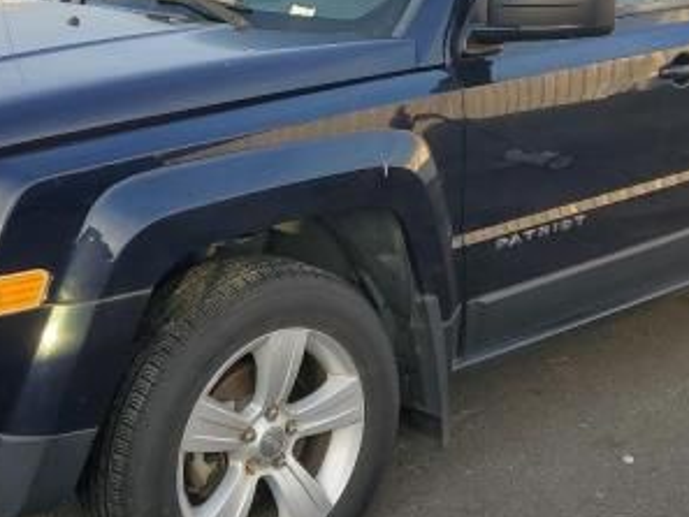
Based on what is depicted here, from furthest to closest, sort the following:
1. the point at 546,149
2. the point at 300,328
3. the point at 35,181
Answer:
the point at 546,149 → the point at 300,328 → the point at 35,181

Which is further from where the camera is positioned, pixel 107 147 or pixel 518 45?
pixel 518 45

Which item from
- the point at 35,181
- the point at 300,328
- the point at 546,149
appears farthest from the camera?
the point at 546,149

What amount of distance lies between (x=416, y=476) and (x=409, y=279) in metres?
0.81

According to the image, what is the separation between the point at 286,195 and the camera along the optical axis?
282 cm

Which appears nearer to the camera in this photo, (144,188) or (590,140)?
(144,188)

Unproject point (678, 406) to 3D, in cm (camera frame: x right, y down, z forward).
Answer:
(117, 52, 432)

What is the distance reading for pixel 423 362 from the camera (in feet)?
10.8

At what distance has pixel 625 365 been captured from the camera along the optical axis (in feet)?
15.3

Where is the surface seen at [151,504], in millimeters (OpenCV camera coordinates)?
(-434, 553, 2750)

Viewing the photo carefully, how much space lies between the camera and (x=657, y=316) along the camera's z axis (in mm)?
5206

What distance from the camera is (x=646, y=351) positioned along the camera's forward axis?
190 inches

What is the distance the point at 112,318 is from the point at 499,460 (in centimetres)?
171

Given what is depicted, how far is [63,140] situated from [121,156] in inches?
5.1

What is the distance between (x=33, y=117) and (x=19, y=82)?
201 millimetres

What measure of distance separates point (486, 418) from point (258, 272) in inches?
61.6

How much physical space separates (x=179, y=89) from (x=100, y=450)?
0.84 m

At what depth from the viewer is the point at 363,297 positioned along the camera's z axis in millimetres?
3093

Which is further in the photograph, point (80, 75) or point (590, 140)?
point (590, 140)

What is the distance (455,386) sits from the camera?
447 centimetres

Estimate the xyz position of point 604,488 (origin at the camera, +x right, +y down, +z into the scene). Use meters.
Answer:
(0.79, 0.69, 3.73)

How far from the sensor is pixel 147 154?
263cm

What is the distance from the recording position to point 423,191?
3.12 meters
